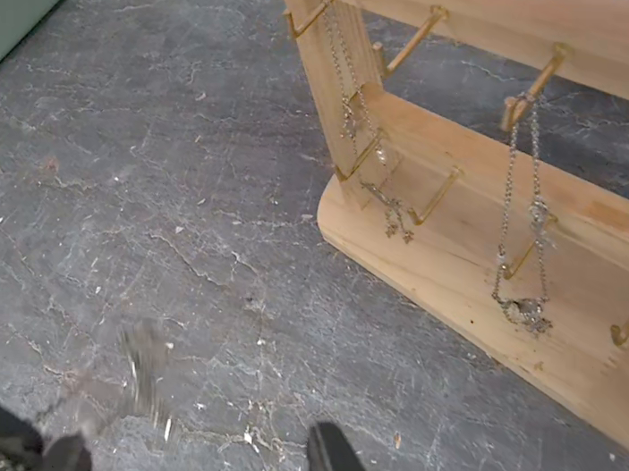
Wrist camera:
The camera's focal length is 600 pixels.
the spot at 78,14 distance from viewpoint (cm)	57
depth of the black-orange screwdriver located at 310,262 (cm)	no black-orange screwdriver visible
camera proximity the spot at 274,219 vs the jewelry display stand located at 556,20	jewelry display stand located at 556,20
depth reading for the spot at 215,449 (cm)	34
